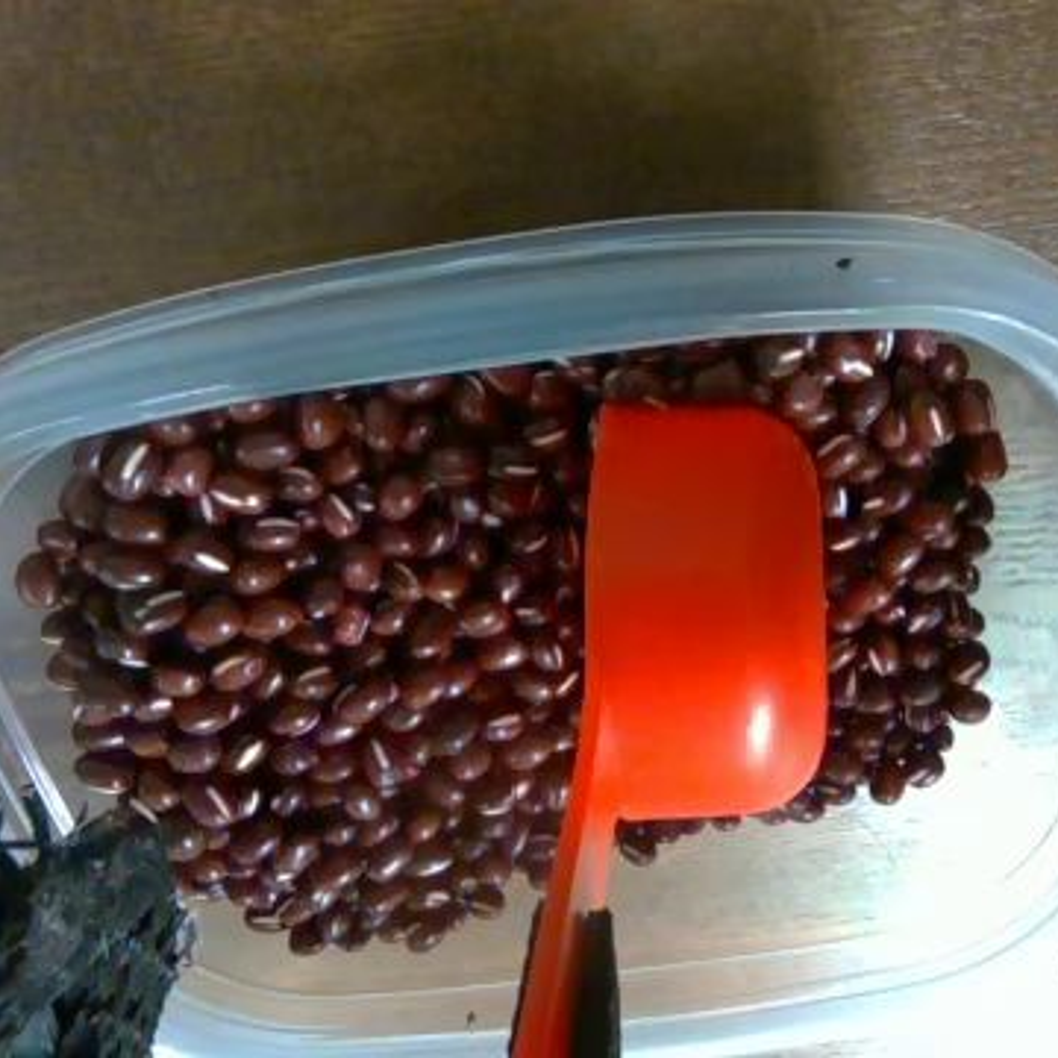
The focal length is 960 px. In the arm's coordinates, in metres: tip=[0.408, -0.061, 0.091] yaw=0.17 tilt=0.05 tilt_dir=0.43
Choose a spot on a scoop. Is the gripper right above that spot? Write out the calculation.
Scoop: pixel (706, 648)
Going straight down, the gripper lands at: (634, 740)
Gap right in the picture ≈ 0.008 m
Gap up in the picture ≈ 0.011 m
Picture right, in the arm's axes = (cos(yaw), sin(yaw)) = (cos(0.17), sin(0.17)) = (0.986, 0.169)
Picture up, in the arm's axes = (-sin(yaw), cos(yaw)) = (-0.169, 0.986)
Move = gap right × picture right + gap up × picture up = 0.008 × (0.986, 0.169) + 0.011 × (-0.169, 0.986) = (0.006, 0.012) m
New position = tip + move = (0.408, -0.061) + (0.006, 0.012) = (0.414, -0.049) m
Length of the move = √(0.006² + 0.012²) = 0.013 m
Lined up (within 0.02 m)? 0.013 < 0.02, so yes
